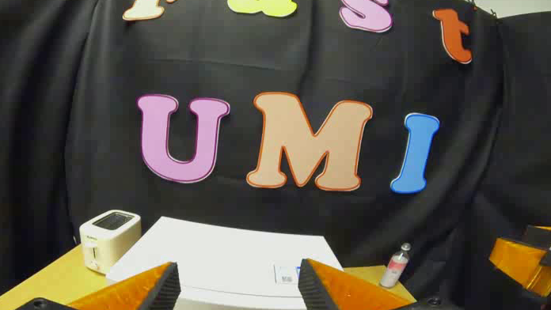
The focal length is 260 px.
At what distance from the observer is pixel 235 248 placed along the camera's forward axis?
446mm

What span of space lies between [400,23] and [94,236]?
1.185 metres

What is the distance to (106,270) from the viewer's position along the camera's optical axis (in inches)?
19.38

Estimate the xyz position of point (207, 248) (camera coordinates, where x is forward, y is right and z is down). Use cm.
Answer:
(42.5, -12.1, 19.8)

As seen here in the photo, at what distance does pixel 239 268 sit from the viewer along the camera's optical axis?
0.378 metres

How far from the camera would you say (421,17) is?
67.8cm

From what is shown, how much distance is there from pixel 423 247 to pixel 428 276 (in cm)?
16.7

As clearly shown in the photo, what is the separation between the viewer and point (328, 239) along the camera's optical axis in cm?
75.0

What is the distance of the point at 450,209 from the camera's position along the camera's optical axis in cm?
71.9

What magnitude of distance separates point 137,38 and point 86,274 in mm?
876

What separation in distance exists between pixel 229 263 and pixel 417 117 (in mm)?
692

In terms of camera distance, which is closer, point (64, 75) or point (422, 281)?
point (64, 75)

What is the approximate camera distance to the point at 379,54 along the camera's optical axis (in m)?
0.711

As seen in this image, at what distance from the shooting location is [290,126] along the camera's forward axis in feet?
2.309

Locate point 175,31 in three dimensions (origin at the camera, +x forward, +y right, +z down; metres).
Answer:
(0.691, -0.314, -0.466)

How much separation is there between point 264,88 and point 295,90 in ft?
0.299

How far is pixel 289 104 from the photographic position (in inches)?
27.61

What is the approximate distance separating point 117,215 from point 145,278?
66.6 centimetres

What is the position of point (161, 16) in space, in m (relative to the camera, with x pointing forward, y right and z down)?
(0.684, -0.372, -0.549)
